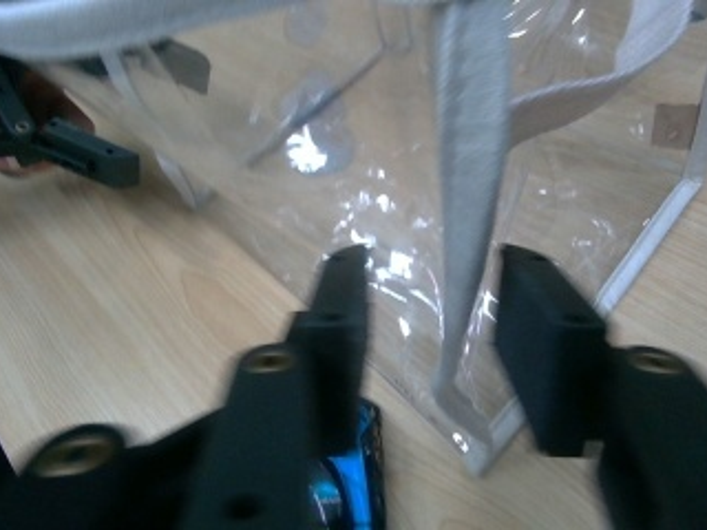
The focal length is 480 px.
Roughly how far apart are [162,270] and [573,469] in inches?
10.02

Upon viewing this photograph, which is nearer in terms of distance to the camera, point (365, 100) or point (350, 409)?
point (350, 409)

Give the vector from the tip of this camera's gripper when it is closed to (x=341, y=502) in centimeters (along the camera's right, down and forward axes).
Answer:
(-2.1, 8.8, 7.9)

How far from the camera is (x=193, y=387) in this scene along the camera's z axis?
259mm

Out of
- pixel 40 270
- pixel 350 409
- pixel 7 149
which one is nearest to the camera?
pixel 350 409

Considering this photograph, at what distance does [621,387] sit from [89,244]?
348 millimetres

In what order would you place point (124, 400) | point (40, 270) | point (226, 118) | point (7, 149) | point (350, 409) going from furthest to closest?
1. point (226, 118)
2. point (40, 270)
3. point (124, 400)
4. point (7, 149)
5. point (350, 409)

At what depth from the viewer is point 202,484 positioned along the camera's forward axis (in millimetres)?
54

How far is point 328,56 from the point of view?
40.0cm

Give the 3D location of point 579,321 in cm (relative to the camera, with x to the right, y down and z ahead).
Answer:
(3.7, 0.9, 7.7)

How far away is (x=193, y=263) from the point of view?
1.006 ft

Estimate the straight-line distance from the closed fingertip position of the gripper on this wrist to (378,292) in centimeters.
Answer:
15.6

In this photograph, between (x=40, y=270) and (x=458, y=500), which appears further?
(x=40, y=270)

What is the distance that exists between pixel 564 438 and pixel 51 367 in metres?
0.296

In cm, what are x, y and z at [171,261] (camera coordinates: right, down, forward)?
(-11.4, -0.2, 31.1)

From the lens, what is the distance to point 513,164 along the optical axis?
0.968ft

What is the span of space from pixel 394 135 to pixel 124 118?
23.2cm

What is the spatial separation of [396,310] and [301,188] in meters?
0.114

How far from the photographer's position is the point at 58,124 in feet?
0.753

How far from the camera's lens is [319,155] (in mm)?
336

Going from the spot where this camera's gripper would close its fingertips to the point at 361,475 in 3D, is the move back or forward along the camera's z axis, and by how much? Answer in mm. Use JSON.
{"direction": "forward", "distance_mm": 83}

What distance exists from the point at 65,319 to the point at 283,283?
0.457 ft

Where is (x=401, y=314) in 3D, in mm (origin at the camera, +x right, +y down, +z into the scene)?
(26, 27, 256)

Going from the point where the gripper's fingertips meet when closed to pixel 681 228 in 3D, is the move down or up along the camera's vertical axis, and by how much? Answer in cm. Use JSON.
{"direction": "up", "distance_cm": 2.6}

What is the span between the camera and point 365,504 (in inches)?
7.42

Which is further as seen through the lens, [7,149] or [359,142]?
[359,142]

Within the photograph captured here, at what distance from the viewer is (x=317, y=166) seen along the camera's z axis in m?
0.331
